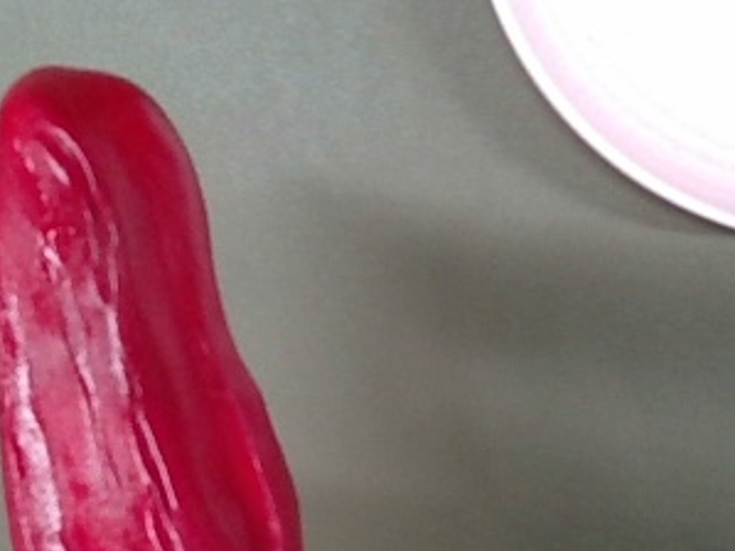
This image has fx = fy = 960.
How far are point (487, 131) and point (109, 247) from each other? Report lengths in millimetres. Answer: approximately 184 millimetres
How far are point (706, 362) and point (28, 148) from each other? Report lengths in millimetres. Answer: approximately 221 millimetres
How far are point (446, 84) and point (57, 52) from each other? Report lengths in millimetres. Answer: approximately 114 millimetres
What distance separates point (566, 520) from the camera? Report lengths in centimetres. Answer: approximately 28.5 centimetres
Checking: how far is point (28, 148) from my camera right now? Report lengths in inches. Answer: approximately 4.1 inches
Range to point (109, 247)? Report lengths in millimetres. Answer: approximately 105 millimetres
